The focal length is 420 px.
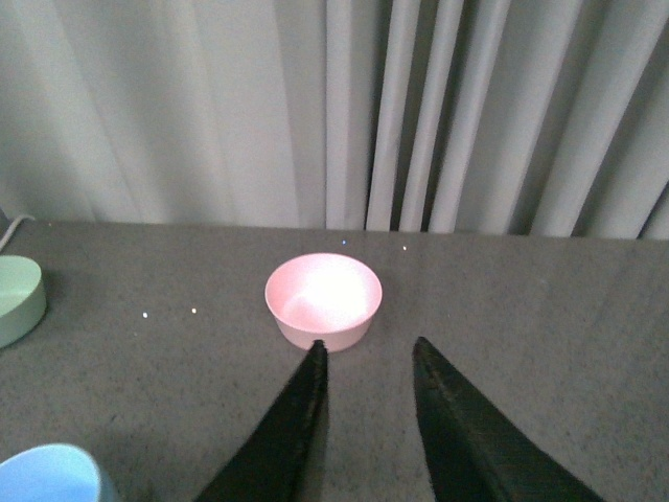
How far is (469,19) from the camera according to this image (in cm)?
44.3

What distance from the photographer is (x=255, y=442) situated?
0.218ft

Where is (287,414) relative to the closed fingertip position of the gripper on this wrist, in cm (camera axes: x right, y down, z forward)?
(-1.6, 0.5, -2.8)

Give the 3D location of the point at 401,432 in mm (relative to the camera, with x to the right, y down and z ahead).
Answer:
(57, 150, 353)

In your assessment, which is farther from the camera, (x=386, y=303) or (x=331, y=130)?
(x=331, y=130)

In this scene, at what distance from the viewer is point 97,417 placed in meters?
0.361

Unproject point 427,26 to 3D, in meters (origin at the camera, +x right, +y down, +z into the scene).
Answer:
(0.102, -0.253, 0.455)

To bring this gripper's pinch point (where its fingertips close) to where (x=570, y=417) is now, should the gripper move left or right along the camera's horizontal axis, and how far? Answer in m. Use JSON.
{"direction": "right", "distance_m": 0.201}

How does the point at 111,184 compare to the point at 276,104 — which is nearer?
the point at 276,104

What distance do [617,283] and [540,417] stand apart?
0.258 metres

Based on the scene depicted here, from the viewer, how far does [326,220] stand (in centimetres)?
62.1

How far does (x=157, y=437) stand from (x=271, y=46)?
41.9 cm

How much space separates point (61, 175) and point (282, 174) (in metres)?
0.327

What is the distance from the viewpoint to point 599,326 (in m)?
0.459

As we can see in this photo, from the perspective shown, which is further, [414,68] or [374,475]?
[414,68]

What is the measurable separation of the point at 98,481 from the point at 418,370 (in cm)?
23.8

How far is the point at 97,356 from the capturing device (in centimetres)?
41.8

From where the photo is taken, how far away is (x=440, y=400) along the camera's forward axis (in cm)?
7.7

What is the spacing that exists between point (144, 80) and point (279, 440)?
1.798 feet

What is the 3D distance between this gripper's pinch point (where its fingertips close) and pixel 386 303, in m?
0.392

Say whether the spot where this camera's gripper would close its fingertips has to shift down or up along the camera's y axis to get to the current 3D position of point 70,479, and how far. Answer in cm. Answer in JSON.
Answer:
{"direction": "down", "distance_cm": 11.9}

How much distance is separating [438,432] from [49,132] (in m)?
0.656

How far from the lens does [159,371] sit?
0.403m

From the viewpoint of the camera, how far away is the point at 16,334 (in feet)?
1.396

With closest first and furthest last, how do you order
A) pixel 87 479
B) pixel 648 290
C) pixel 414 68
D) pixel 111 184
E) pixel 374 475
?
pixel 87 479 → pixel 374 475 → pixel 414 68 → pixel 648 290 → pixel 111 184

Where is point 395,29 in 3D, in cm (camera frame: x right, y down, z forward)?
(6.3, -23.5, 43.0)

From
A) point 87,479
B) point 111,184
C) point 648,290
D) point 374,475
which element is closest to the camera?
point 87,479
